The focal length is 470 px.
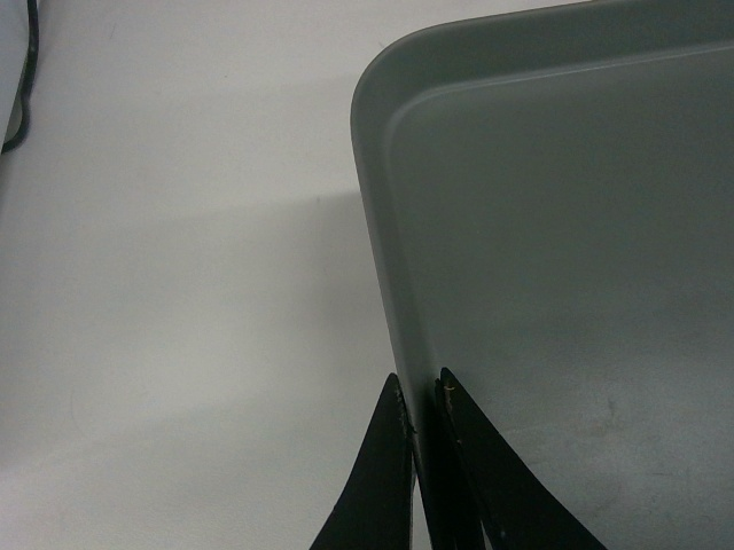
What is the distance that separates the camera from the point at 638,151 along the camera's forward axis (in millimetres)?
132

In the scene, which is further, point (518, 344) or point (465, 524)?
point (518, 344)

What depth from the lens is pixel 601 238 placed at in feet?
0.392

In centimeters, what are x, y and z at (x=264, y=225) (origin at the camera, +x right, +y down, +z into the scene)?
(-5.2, -2.8, 22.2)

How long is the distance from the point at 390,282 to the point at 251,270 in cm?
11.7

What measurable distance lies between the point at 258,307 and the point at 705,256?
163 millimetres

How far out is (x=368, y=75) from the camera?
0.424 ft

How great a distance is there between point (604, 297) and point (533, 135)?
0.055 metres

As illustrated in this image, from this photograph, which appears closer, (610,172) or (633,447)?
(633,447)

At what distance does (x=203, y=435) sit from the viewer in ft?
0.599

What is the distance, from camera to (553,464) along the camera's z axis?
9.6 centimetres

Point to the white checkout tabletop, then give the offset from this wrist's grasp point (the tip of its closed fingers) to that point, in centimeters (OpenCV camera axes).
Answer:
[173,288], offset (-9.9, -2.0, 11.0)

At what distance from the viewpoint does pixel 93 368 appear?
19.6cm

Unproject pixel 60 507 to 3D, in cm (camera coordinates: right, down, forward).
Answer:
(-11.7, 8.5, 17.3)

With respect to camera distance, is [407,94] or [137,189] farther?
[137,189]

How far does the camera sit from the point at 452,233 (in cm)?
12.4

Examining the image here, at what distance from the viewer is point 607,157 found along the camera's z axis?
0.132 meters
